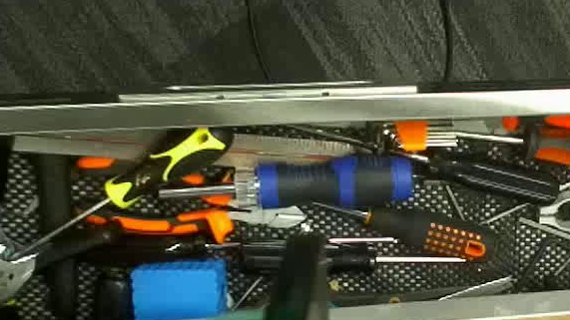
The surface at (314, 319) is how far from the camera? Roughly is fine. -> Its depth is about 13 centimetres.
Looking at this photo, what's the depth of the blue block at (180, 290)? Roughly is fine. -> Roughly 59 centimetres from the viewpoint.
How far does the camera sit from the carpet at (342, 9)? Roughly is fine. -> Its depth is about 146 centimetres.
Could you estimate how far the surface at (1, 190) is from the camera? Roughly is fine. -> About 60 centimetres.
For the log: distance between the blue block at (180, 290) and the carpet at (342, 9)? Roughly is fine. -> My estimate is 98 centimetres.
Please tell me the depth of the open drawer at (54, 114) as seen from the camera. Roughly is fine. -> About 55 centimetres.
Could you work out the distance between the blue-and-black handle at (336, 180) and the surface at (1, 190)? Roughly is fine. -> ~25 centimetres
Need depth of the blue-and-black handle at (336, 180) from the camera. Roughly is fine. -> Its depth is about 58 centimetres.
